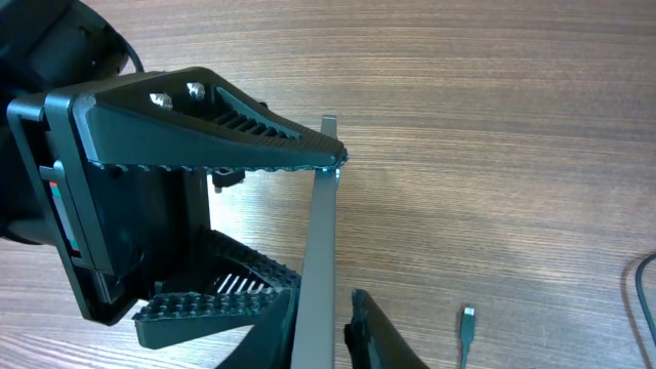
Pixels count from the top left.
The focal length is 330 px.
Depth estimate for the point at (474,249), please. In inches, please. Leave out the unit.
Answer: 13.0
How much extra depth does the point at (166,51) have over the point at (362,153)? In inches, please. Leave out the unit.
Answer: 3.2
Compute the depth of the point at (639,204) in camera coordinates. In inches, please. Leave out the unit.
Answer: 12.6
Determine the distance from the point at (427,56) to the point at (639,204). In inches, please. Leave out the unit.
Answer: 10.3
